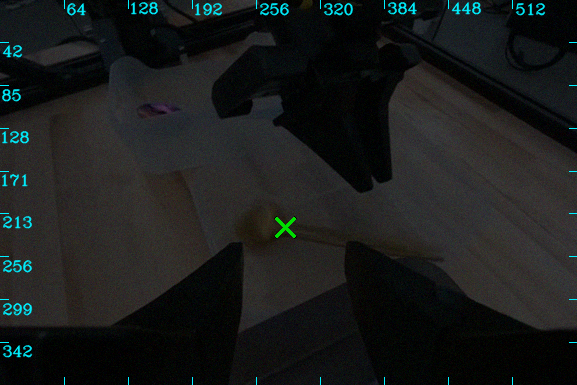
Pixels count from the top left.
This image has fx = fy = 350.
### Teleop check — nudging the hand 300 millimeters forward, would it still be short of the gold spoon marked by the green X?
Nope

